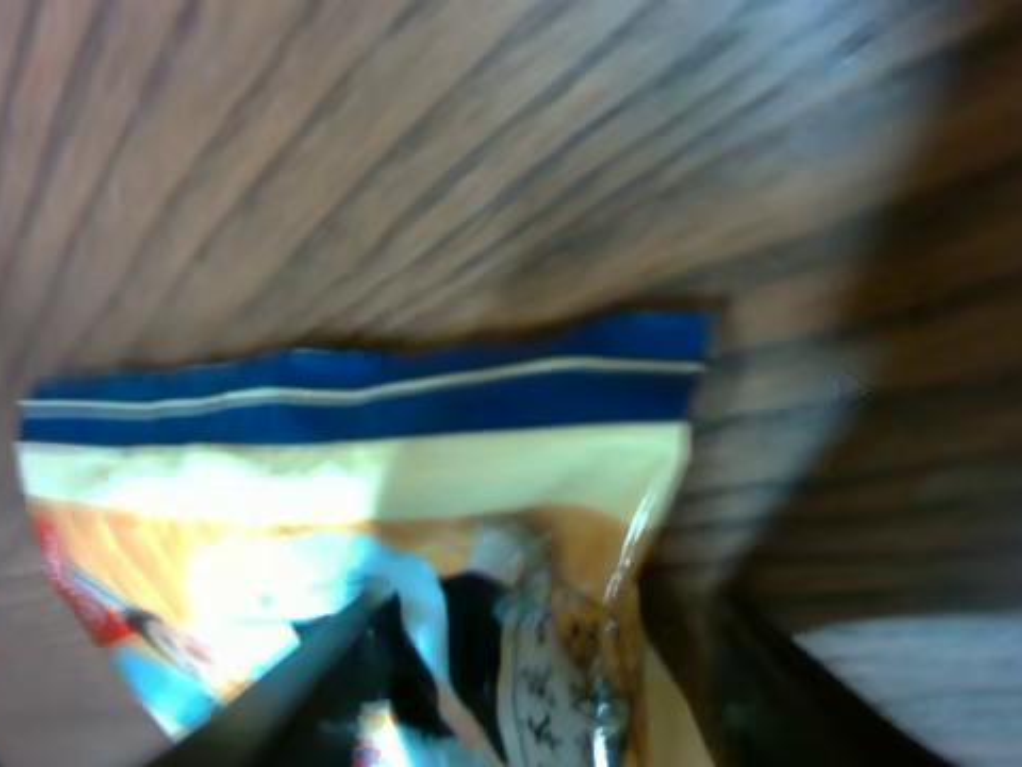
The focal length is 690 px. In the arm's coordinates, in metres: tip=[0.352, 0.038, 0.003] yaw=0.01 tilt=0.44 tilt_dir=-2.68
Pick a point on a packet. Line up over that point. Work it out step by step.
Packet: at (269, 488)
Going straight down, the gripper lands at: (543, 634)
Error right in the picture ≈ -0.042 m
Error up in the picture ≈ 0.013 m
Picture right, in the arm's axes = (cos(yaw), sin(yaw)) = (cos(0.01), sin(0.01)) = (1.000, 0.010)
Picture up, in the arm's axes = (-sin(yaw), cos(yaw)) = (-0.010, 1.000)
Move = error right × picture right + error up × picture up = -0.042 × (1.000, 0.010) + 0.013 × (-0.010, 1.000) = (-0.042, 0.013) m
New position = tip + move = (0.352, 0.038) + (-0.042, 0.013) = (0.310, 0.051) m
Distance to move = √((-0.042)² + 0.013²) = 0.044 m
Already lined up (within 0.02 m)? 0.044 ≥ 0.02, so no
